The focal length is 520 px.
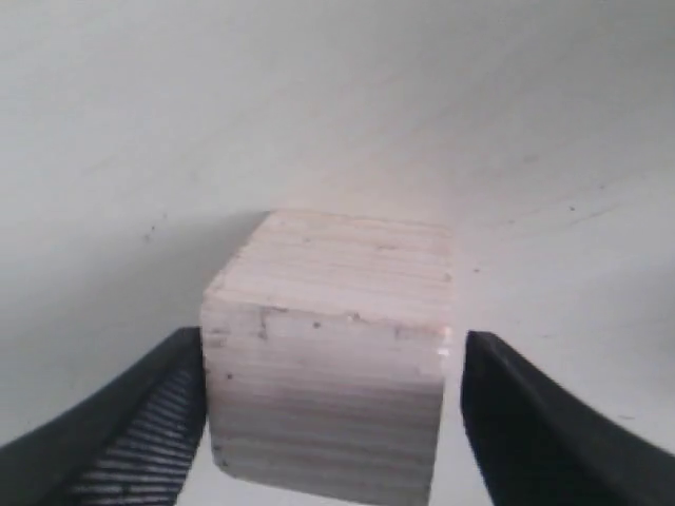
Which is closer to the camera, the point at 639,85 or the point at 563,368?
the point at 639,85

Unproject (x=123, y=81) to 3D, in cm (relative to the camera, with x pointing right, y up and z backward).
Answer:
(-5.8, 4.0, -14.3)

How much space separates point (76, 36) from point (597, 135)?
135 mm

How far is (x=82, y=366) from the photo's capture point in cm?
19.2

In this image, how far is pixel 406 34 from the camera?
0.12 metres

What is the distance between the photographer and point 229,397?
0.11 m

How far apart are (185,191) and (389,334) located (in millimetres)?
85

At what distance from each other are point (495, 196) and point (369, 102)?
0.04 m

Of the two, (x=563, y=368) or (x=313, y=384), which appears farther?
(x=563, y=368)

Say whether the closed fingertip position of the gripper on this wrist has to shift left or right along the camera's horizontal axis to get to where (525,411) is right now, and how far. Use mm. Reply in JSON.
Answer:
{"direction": "right", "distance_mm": 30}

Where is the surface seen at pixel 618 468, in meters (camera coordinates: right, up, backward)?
(0.037, -0.031, -0.068)

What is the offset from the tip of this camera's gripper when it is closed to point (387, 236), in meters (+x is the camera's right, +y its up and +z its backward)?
(0.012, 0.030, -0.012)

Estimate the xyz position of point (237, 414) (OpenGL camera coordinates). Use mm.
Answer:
(-20, -39, -109)

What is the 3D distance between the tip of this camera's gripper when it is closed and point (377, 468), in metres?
0.02

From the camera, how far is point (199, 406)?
0.367 feet

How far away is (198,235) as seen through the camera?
15.8cm

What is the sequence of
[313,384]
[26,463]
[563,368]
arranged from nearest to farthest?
1. [26,463]
2. [313,384]
3. [563,368]

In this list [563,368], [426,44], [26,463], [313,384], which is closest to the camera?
[26,463]

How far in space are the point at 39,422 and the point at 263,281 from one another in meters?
0.16

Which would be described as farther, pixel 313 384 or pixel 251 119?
pixel 251 119

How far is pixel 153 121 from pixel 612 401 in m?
0.15

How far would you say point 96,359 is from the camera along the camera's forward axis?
0.19m

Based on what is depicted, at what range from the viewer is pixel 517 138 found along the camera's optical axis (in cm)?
12.8

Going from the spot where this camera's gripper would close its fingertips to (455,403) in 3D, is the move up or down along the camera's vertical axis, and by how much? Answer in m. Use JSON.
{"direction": "down", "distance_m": 0.023}

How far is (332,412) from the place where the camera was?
0.10 meters

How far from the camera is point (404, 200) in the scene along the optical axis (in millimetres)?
140

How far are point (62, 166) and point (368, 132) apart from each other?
9.4cm
